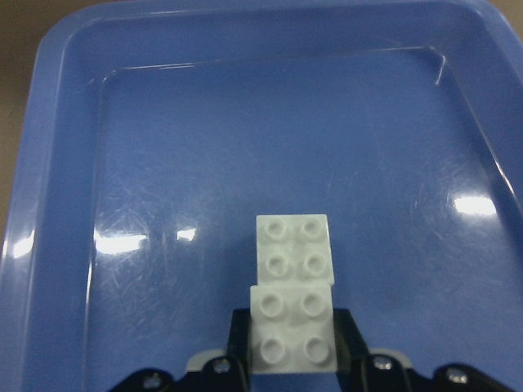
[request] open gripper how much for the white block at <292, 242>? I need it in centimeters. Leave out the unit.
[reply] 3.1
